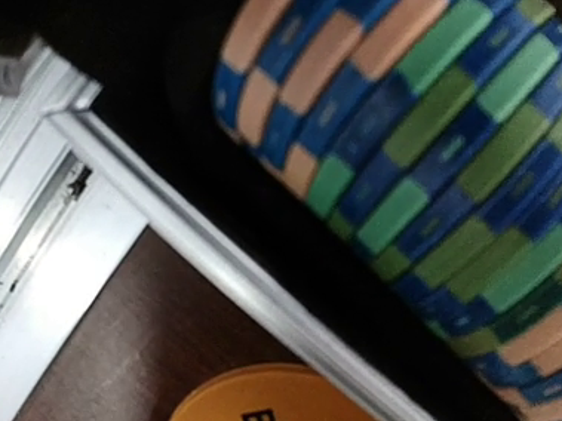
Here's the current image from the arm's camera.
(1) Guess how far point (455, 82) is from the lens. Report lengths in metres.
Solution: 0.041 m.
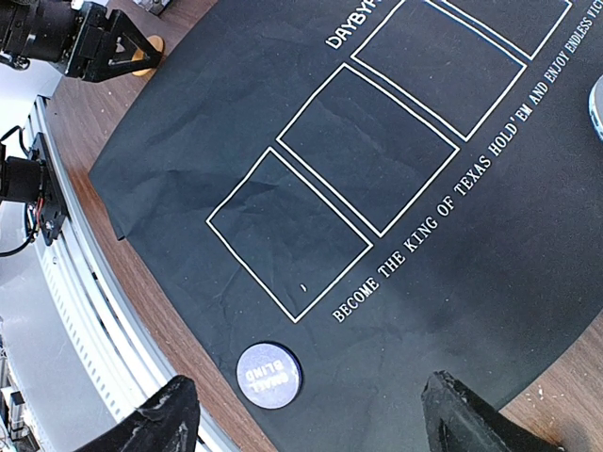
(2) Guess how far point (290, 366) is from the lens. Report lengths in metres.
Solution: 0.195 m.
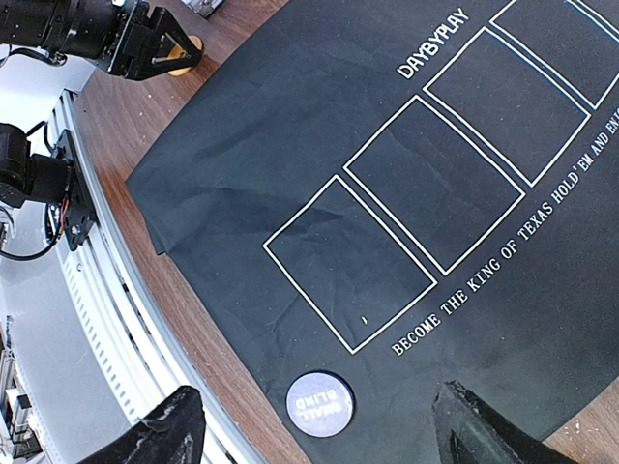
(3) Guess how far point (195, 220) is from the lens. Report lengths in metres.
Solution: 0.253 m.
